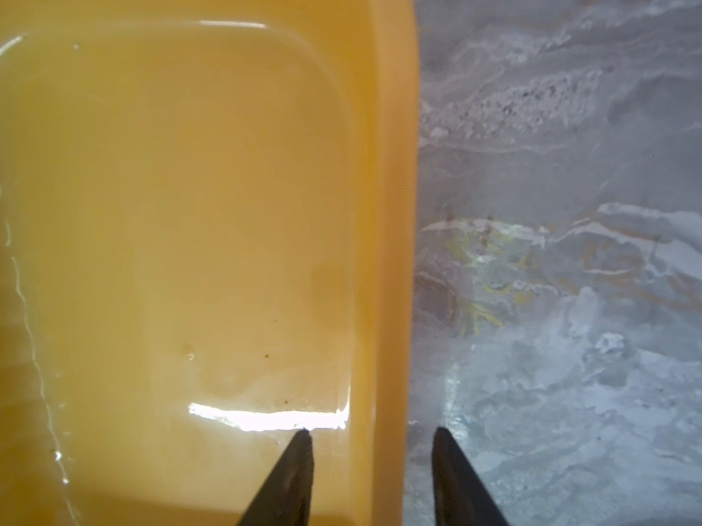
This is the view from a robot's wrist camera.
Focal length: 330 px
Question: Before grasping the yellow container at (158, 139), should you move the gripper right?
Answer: no

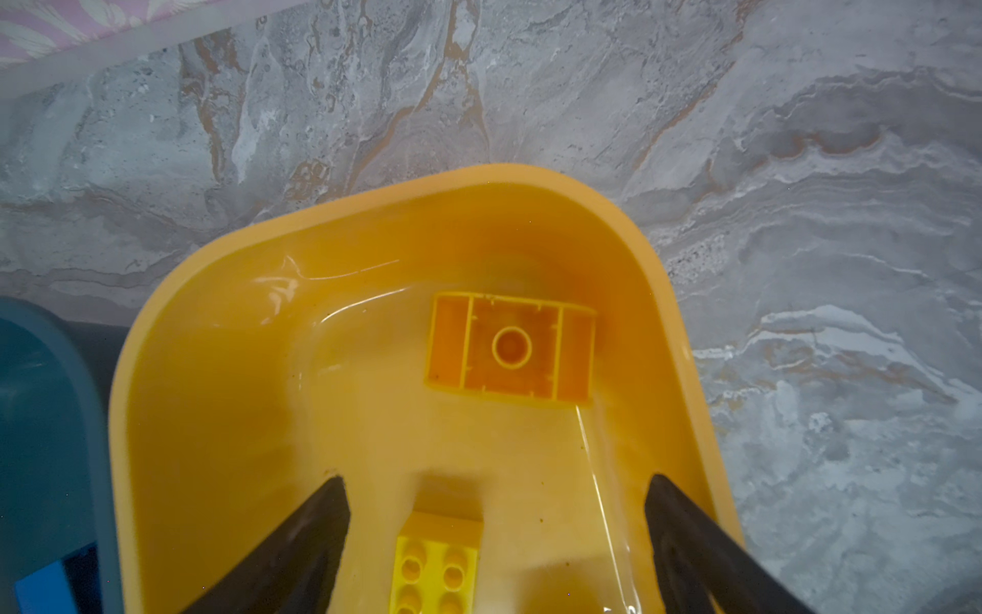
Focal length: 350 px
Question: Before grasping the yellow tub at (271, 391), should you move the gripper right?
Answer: no

